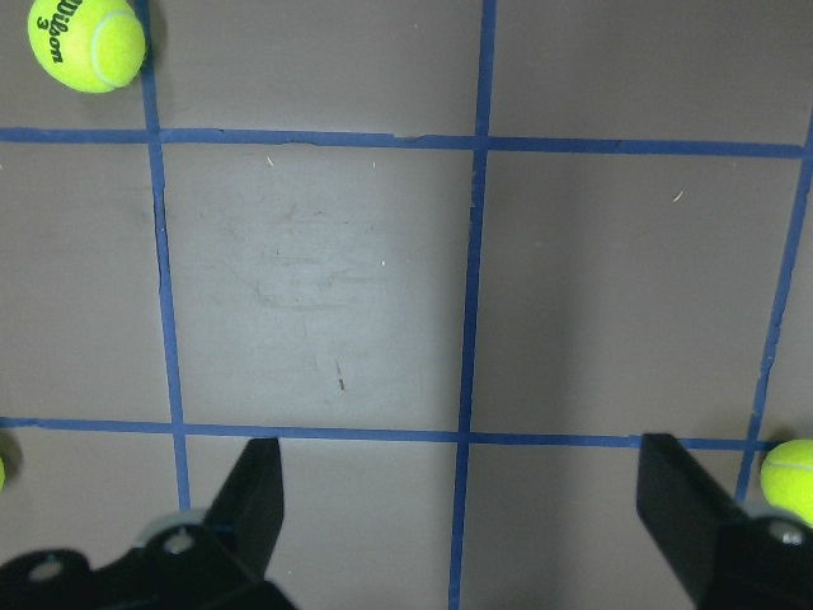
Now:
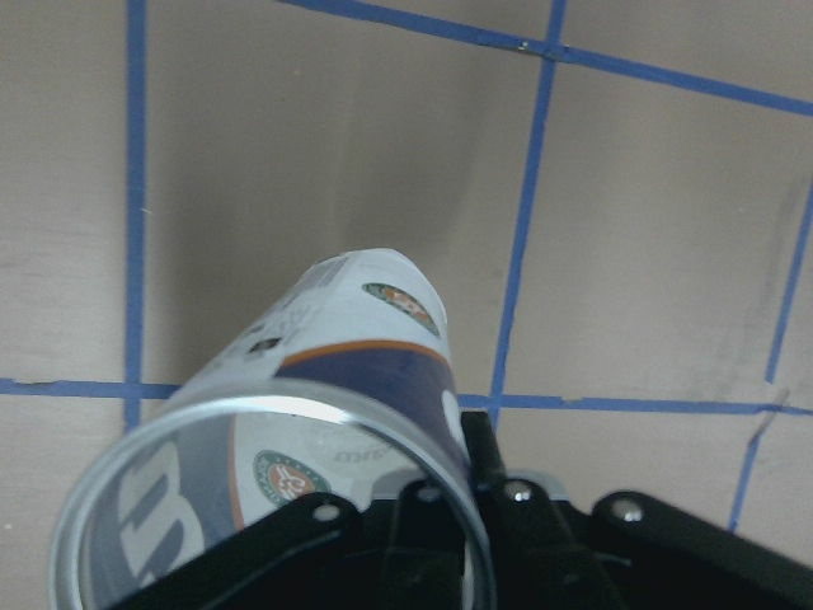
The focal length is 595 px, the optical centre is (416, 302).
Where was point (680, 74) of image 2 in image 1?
out of view
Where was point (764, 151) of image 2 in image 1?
out of view
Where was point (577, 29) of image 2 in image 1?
out of view
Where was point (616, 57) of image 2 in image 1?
out of view
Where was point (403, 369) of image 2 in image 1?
out of view
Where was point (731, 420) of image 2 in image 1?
out of view
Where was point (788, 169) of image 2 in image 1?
out of view
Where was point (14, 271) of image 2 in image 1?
[397, 38]
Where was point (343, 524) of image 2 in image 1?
on the gripper
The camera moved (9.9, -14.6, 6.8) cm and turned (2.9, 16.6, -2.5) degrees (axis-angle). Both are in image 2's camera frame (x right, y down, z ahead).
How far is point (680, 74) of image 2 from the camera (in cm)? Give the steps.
In image 1: out of view, so can't triangulate
Estimated depth ≈ 40.1 cm
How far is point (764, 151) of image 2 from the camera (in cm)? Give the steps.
In image 1: out of view, so can't triangulate
Estimated depth ≈ 43.4 cm
